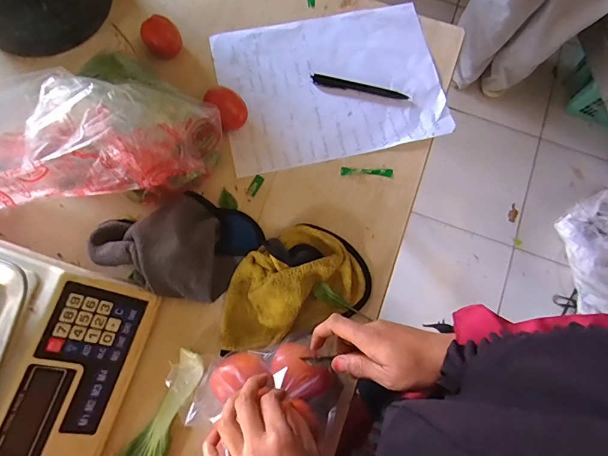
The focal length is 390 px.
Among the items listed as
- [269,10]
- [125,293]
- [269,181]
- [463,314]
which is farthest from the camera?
[269,10]

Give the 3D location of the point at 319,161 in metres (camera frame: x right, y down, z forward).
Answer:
(0.020, -0.086, 0.514)

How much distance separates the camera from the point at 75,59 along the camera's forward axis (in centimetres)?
53.6

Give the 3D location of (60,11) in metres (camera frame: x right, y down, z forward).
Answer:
(-0.289, -0.258, 0.469)

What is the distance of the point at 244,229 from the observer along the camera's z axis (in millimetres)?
487

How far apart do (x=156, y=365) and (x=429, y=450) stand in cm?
33.5

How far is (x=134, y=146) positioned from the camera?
1.357 feet

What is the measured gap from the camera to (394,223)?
50.3cm

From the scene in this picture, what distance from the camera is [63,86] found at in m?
0.42

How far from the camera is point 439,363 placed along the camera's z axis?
340 millimetres

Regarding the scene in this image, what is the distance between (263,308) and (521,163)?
128.0cm

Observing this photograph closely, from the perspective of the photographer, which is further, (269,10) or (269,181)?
(269,10)

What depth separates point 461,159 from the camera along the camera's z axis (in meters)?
1.44

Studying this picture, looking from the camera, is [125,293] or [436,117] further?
[436,117]

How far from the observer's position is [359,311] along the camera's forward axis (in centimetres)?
47.0

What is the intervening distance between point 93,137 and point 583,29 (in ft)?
4.44

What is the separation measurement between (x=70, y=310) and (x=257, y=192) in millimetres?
242

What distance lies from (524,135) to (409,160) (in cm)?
109.6

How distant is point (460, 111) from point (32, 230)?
132.6 cm

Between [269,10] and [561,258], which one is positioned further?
[561,258]

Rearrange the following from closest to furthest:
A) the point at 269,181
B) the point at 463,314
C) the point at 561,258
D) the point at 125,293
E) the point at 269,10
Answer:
1. the point at 463,314
2. the point at 125,293
3. the point at 269,181
4. the point at 269,10
5. the point at 561,258

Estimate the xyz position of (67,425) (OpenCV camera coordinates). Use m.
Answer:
(-0.239, 0.200, 0.400)
